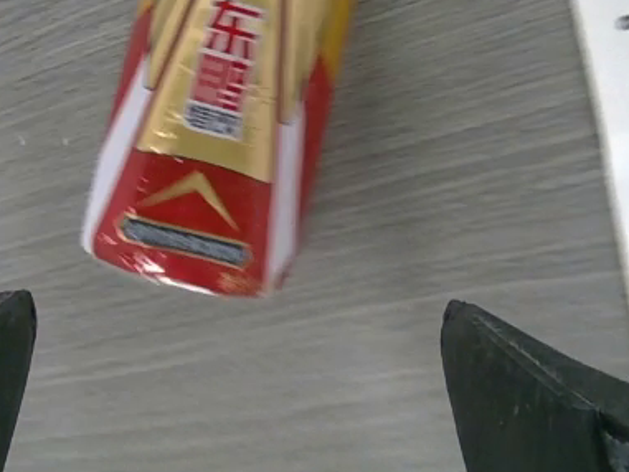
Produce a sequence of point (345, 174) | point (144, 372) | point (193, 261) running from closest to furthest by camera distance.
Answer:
1. point (193, 261)
2. point (345, 174)
3. point (144, 372)

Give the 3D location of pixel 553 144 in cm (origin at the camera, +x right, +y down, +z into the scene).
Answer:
(7.8, -3.0, 24.3)

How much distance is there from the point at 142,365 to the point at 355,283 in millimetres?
96

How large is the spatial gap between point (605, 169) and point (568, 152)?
12 mm

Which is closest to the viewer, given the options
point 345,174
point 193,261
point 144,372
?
point 193,261

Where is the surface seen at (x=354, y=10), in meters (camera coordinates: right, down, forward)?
(0.013, -0.079, 0.252)

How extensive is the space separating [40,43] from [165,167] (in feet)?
0.403

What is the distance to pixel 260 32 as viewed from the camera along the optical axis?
0.208 m

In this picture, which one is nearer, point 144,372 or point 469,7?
point 469,7

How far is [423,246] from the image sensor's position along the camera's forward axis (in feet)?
0.842

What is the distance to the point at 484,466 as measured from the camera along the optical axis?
0.413 ft

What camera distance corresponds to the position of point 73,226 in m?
0.288

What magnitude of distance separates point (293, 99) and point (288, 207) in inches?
1.26

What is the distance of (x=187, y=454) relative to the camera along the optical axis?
0.944 ft

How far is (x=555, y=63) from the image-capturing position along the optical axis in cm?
24.0

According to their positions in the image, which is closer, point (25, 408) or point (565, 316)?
point (565, 316)

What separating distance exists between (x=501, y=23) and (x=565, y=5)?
2.0 cm

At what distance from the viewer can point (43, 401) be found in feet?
0.989

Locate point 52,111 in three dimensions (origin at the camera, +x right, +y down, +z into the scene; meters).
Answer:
(-0.108, -0.051, 0.284)

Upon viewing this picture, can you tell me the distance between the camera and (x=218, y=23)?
206mm

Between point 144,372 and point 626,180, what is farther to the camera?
point 144,372

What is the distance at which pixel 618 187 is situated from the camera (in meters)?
0.239

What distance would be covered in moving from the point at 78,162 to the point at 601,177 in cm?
19.4
